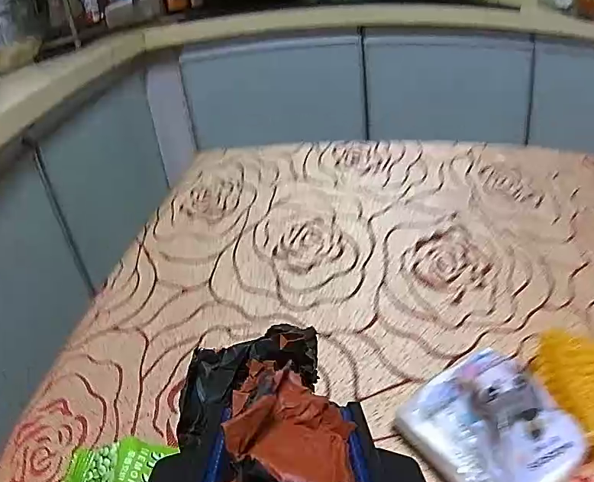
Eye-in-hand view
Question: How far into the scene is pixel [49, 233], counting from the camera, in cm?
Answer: 54.8cm

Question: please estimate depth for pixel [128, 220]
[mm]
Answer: 805mm

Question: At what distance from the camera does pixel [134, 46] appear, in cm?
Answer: 82.2cm

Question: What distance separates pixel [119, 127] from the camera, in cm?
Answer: 78.7cm

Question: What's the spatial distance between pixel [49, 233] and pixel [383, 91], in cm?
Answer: 68.8cm

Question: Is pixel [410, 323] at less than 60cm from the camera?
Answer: yes

